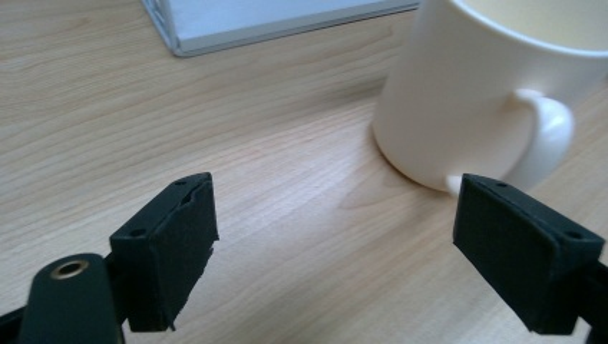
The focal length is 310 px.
Am I right that the mug @ x=494, y=93 is closer to the camera than pixel x=142, y=222, or not? Reply YES or NO.
NO
What depth does the camera see pixel x=311, y=284 at?
0.140 metres
quick check: pixel x=32, y=142 or pixel x=48, y=283 closer to cam?
pixel x=48, y=283
Could you estimate how far pixel x=128, y=169 is from the camera?
0.163 metres
Depth of pixel x=390, y=314 from the viewer?
0.136 metres
